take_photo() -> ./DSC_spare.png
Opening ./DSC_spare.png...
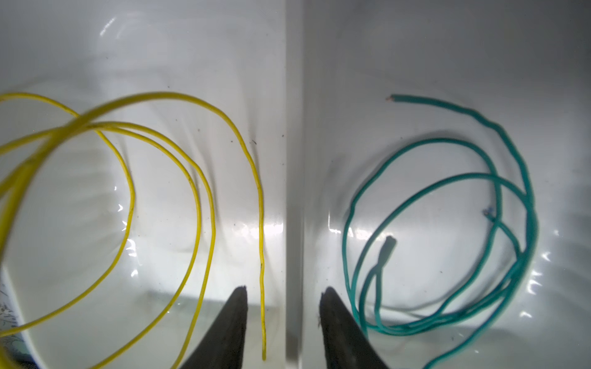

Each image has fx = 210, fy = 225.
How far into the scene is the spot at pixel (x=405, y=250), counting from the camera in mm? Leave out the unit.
147
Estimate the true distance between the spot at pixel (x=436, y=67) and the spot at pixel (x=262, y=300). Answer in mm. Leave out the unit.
190
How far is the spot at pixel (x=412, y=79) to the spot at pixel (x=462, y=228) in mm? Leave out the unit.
93
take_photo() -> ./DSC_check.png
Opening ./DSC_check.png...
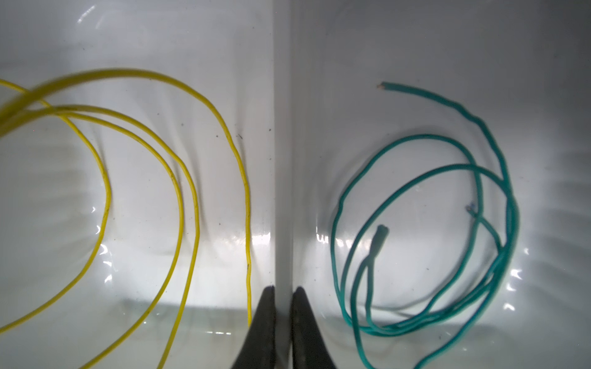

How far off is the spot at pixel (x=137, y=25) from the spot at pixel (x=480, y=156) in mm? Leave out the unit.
196
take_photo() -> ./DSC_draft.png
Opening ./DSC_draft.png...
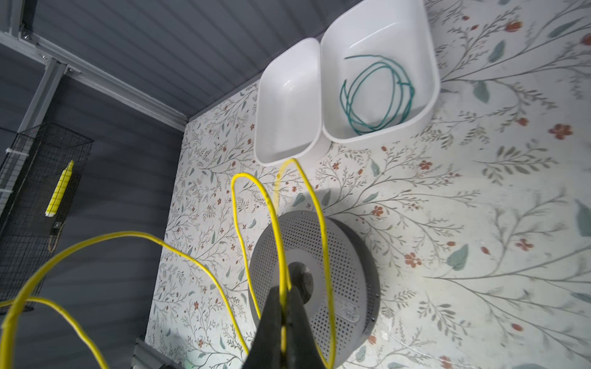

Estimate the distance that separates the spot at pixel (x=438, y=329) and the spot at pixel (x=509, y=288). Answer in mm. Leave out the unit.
86
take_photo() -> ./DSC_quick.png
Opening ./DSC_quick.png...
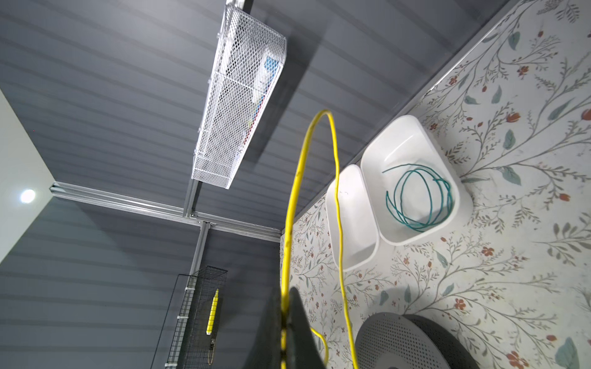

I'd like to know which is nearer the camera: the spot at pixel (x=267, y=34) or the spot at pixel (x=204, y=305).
spot at pixel (x=267, y=34)
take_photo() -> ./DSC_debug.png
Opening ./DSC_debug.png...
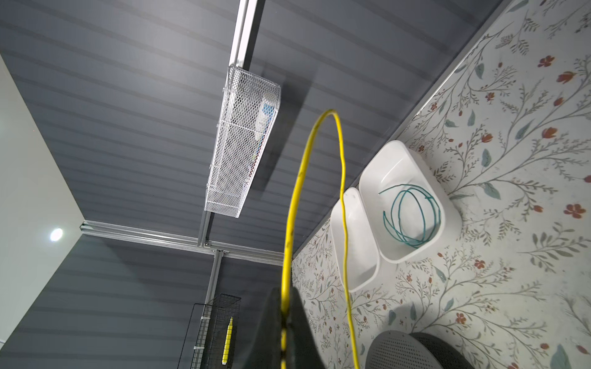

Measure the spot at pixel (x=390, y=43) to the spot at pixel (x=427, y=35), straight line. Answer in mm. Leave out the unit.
76
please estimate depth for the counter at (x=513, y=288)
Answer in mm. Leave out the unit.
312
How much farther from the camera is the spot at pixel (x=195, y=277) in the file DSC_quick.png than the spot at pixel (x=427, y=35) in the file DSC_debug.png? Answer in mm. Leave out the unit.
364
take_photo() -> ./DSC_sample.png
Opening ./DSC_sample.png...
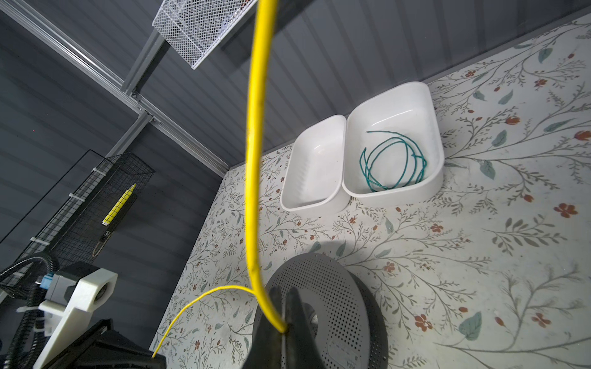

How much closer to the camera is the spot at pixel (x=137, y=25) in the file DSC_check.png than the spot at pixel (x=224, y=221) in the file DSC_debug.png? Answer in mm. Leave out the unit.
779
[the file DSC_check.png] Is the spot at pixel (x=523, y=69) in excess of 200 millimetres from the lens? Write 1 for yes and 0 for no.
0
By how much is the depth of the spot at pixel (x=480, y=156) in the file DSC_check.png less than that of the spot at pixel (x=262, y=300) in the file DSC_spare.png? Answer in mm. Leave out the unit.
56
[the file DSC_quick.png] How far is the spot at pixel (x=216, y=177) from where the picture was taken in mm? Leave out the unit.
567
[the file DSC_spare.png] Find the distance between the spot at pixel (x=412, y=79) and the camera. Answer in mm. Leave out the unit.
123
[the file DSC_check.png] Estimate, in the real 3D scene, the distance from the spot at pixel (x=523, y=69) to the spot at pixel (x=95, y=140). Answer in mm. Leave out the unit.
243
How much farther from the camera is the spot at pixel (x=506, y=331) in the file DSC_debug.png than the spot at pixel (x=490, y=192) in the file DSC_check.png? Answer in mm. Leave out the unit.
193
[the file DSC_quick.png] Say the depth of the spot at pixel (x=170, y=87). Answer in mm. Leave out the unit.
494
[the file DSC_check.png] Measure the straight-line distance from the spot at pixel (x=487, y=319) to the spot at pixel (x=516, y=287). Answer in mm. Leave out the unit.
24
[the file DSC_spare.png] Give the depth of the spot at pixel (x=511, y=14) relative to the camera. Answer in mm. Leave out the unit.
112
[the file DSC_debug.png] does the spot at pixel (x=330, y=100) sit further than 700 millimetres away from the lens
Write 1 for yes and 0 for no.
0
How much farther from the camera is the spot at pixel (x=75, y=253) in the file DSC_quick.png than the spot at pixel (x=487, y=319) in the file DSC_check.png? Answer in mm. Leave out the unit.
561
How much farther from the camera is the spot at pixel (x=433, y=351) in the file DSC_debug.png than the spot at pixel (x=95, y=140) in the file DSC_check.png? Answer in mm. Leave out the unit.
239
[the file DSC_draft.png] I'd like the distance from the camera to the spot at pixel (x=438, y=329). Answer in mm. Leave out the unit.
262
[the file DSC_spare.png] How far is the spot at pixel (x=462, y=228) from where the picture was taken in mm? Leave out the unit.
139
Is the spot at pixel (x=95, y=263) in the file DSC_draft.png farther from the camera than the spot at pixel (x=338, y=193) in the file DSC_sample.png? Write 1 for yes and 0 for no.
1
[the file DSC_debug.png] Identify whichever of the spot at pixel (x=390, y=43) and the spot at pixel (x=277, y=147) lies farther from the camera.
spot at pixel (x=277, y=147)
